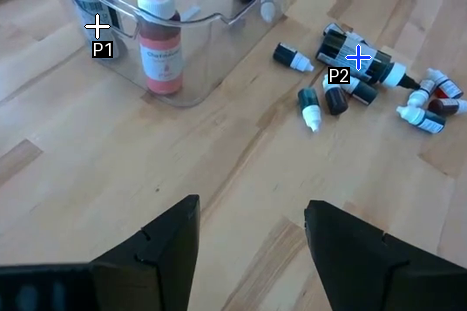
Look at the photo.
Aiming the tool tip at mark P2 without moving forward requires 13 cm to the right and 6 cm up.
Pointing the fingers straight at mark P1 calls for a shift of 13 cm to the left and 8 cm up.
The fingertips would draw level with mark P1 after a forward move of 17 cm.
